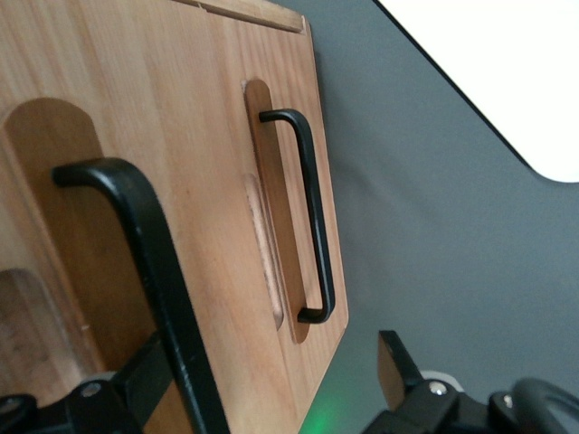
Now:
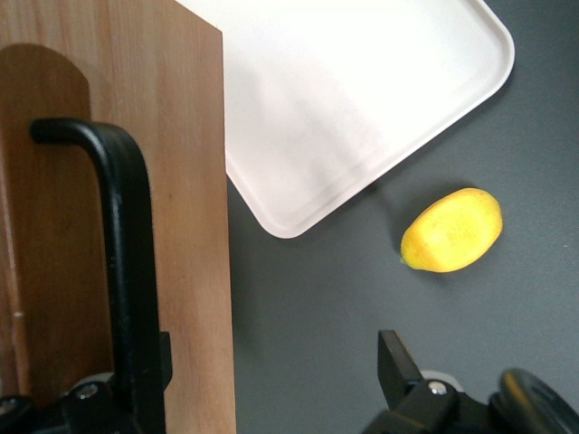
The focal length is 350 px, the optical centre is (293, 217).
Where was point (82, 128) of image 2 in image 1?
moved
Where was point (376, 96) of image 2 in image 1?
out of view
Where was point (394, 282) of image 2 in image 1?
out of view
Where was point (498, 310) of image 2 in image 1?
out of view
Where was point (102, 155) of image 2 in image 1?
moved
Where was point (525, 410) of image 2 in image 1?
on the gripper
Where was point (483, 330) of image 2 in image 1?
out of view
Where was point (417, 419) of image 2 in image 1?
on the gripper
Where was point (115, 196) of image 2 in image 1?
moved
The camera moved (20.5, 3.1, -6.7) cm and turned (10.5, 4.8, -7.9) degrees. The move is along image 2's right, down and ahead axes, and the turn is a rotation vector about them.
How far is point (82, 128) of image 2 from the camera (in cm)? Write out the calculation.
Same point in image 1: it moved, so can't triangulate
Estimated depth ≈ 9.9 cm
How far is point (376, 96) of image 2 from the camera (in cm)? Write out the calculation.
Same point in image 1: out of view, so can't triangulate
Estimated depth ≈ 31.3 cm
